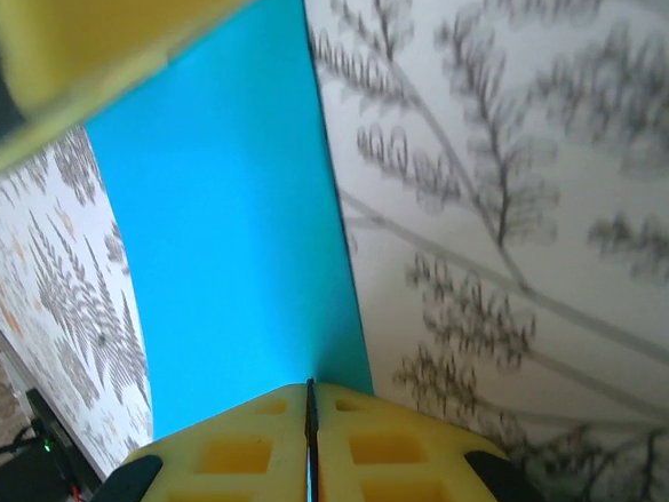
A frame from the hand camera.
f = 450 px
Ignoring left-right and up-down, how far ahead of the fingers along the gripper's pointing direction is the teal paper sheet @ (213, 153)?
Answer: The teal paper sheet @ (213, 153) is 1.7 centimeters ahead.
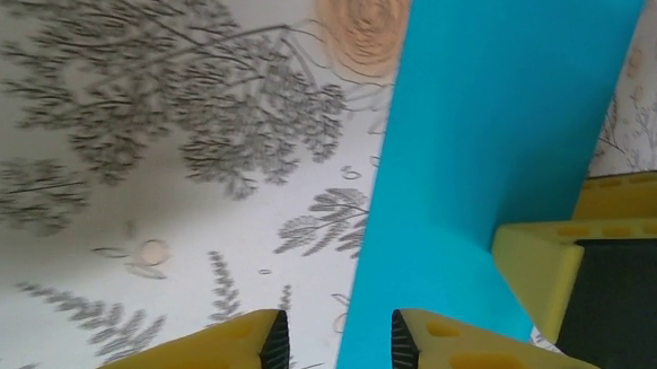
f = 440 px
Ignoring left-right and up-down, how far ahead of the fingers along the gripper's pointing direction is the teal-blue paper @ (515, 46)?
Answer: The teal-blue paper @ (515, 46) is 8.5 centimeters ahead.
